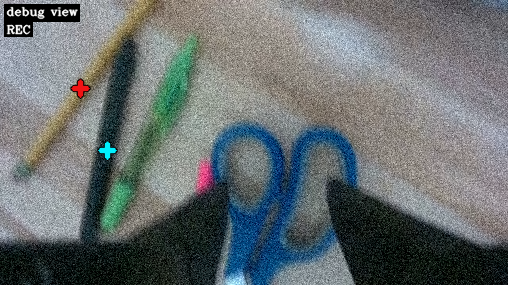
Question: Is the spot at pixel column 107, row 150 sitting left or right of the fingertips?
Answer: left

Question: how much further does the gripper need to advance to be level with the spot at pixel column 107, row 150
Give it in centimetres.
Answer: approx. 5 centimeters

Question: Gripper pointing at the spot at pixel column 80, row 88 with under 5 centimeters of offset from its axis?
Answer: no

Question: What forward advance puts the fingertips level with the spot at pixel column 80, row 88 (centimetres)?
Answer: approx. 7 centimeters

